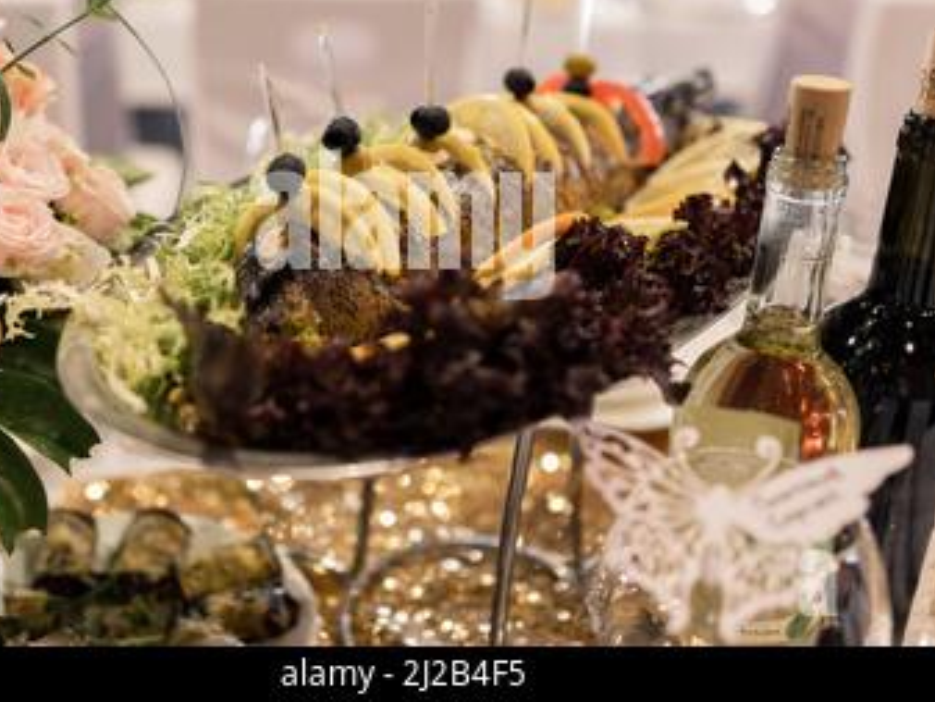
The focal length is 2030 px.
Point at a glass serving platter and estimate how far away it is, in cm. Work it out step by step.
Pixel: (276, 464)
Edges: (87, 414), (736, 320)
Span in pixels = √((736 - 87)² + (414 - 320)²) = 656 px
Actual span ≈ 34.0 cm
Distance = focal length × actual span / span in pixels = 2030 × 34.0 / 656 = 105.2 cm
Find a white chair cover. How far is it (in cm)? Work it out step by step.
Pixel: (298, 59)
Edges: (195, 84), (475, 9)
Span in pixels = √((475 - 195)² + (84 - 9)²) = 290 px
Actual span ≈ 40.7 cm
Distance = focal length × actual span / span in pixels = 2030 × 40.7 / 290 = 284.9 cm
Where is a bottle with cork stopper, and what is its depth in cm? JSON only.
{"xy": [911, 317], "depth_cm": 115.7}
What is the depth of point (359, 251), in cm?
114.8
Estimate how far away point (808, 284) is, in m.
1.10
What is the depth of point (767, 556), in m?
0.96
